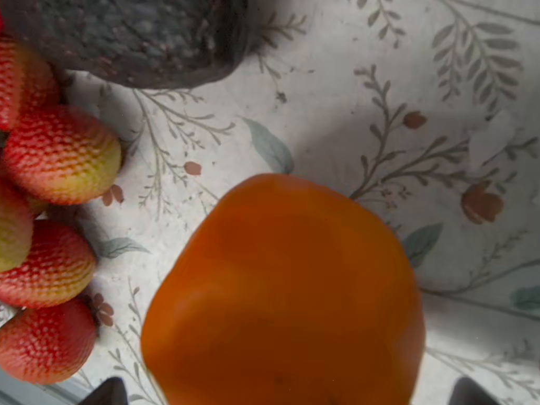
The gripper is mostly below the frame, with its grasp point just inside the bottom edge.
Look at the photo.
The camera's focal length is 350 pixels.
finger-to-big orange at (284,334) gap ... 30 mm
